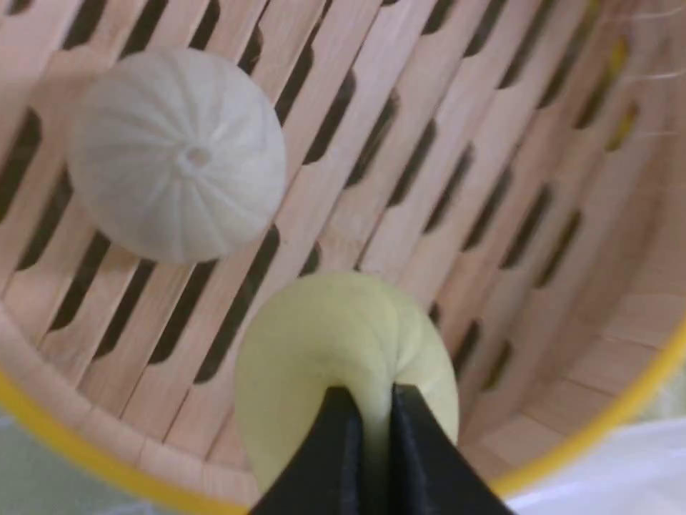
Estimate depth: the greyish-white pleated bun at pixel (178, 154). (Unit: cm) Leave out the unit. 14.6
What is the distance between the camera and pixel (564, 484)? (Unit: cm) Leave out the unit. 24.1
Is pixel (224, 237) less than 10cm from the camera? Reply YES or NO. NO.
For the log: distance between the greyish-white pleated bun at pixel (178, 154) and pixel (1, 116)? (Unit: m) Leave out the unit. 0.053
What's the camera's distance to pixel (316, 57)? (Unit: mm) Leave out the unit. 186
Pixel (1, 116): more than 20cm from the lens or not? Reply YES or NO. NO.
